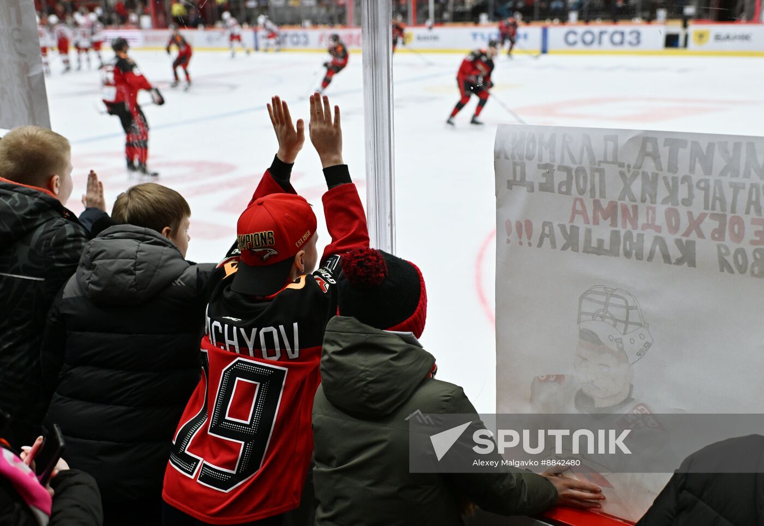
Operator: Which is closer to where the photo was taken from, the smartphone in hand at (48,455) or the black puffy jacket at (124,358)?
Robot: the smartphone in hand
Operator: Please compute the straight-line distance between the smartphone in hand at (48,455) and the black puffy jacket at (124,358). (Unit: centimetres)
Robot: 51.0 centimetres
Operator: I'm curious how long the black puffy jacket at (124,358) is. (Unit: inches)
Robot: 26.6 inches
